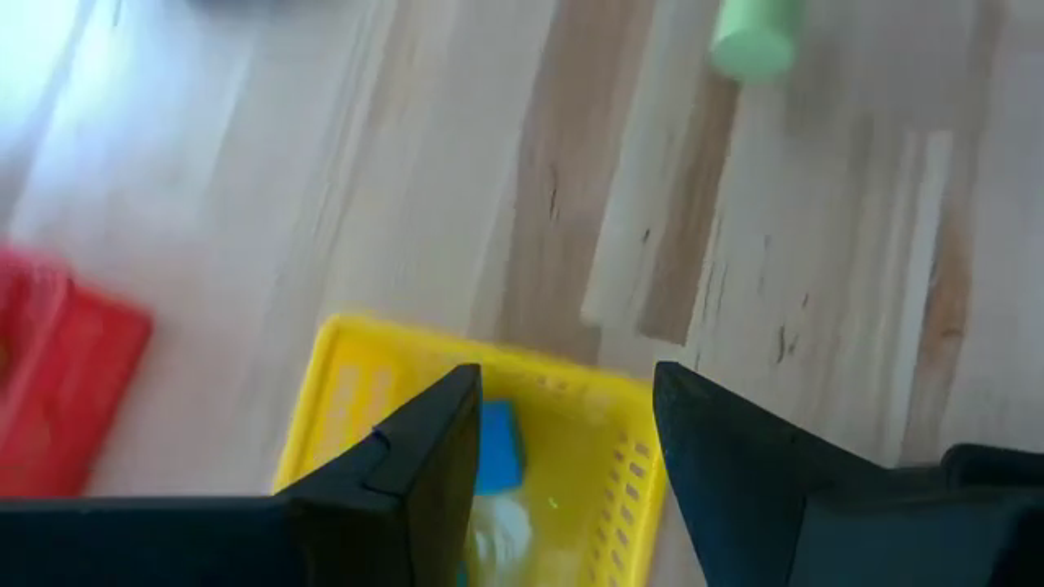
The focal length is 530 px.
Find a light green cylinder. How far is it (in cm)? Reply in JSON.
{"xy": [738, 57], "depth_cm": 20.7}
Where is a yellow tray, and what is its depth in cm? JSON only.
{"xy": [563, 532], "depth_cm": 20.8}
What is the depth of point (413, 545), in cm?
6.1
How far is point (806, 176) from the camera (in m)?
0.221
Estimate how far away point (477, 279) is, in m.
0.225
